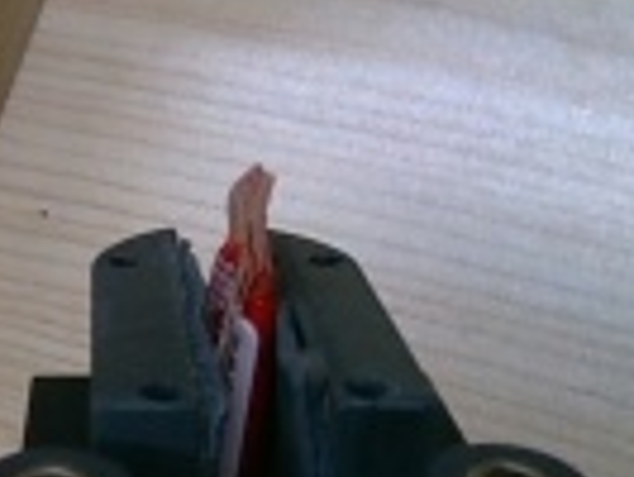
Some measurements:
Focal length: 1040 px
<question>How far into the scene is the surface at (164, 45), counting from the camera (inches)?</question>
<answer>6.9</answer>
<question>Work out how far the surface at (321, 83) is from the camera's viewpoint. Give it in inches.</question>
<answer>6.7</answer>
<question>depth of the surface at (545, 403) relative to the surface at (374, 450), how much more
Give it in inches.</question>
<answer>3.0</answer>
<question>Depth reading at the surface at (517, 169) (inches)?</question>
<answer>6.3</answer>
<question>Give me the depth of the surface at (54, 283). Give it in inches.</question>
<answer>6.5</answer>
